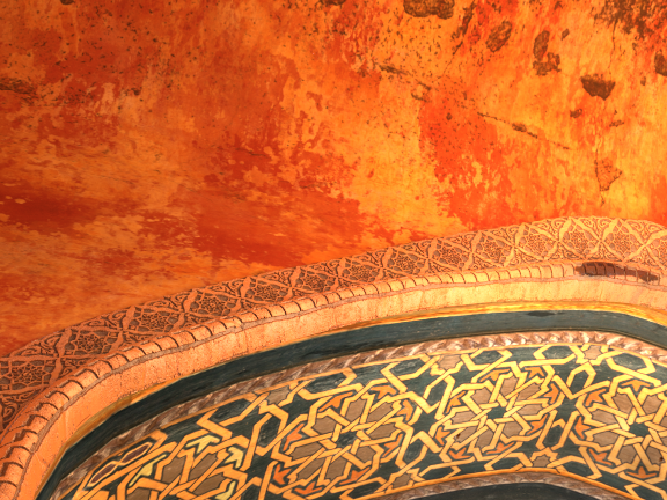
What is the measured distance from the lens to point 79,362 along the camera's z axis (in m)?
2.69

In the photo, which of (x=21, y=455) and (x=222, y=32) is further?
(x=222, y=32)

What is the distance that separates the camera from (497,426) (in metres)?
3.95

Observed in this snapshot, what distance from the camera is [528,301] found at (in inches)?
142

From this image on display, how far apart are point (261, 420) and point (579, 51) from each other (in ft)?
6.63

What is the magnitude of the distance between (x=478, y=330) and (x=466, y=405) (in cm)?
38

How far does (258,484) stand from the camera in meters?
3.42

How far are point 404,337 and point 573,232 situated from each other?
0.85m

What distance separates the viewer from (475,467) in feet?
13.3

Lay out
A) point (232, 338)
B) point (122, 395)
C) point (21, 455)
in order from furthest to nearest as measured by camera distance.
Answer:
point (232, 338)
point (122, 395)
point (21, 455)

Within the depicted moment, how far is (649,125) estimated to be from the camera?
13.5ft

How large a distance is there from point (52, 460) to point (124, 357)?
1.08 feet

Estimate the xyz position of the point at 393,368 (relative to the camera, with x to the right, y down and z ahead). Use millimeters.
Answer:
(214, 413, 3471)

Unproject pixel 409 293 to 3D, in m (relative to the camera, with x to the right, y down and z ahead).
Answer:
(0.25, 0.14, 3.29)

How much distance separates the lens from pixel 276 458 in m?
3.40

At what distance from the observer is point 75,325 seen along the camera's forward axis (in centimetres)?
283

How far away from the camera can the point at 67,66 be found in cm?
371

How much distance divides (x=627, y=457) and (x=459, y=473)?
2.45ft

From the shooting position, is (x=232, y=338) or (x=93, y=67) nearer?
(x=232, y=338)

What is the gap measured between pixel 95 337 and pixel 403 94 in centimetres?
167

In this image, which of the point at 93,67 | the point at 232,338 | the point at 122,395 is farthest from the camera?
the point at 93,67

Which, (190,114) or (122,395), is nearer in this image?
(122,395)

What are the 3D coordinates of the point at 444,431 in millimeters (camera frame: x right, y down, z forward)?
(436, 706, 3829)
